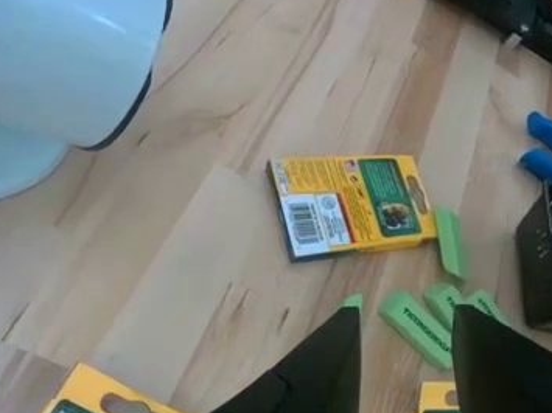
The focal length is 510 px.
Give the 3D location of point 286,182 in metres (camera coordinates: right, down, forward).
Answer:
(0.009, -0.016, 0.337)

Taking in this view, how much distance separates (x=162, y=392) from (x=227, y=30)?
26.9 cm

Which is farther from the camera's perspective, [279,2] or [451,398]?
[279,2]

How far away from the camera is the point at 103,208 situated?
0.308 meters

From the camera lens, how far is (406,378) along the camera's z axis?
0.989 ft

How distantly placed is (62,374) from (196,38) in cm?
24.8

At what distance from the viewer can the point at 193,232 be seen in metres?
0.315

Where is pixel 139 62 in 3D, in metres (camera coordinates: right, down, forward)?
(-0.055, -0.060, 0.227)

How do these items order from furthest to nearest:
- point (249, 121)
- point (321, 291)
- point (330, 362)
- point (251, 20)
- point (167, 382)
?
point (251, 20) → point (249, 121) → point (321, 291) → point (167, 382) → point (330, 362)

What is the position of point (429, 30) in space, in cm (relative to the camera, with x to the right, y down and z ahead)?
(15.0, -17.2, 48.1)

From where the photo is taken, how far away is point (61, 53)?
0.213 metres

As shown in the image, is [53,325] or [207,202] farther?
[207,202]

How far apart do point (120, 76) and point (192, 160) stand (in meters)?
0.115

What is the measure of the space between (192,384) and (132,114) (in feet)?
0.458

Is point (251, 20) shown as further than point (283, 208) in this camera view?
Yes

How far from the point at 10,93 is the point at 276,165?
16.2 centimetres

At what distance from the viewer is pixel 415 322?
31.1 cm

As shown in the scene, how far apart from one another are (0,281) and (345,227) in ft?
0.631

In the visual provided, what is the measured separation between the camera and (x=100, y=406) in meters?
0.247

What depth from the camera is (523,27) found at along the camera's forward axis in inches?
19.36

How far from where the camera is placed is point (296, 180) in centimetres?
34.0

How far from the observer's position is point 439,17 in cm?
49.6

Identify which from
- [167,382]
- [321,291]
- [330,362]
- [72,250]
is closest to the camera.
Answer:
[330,362]
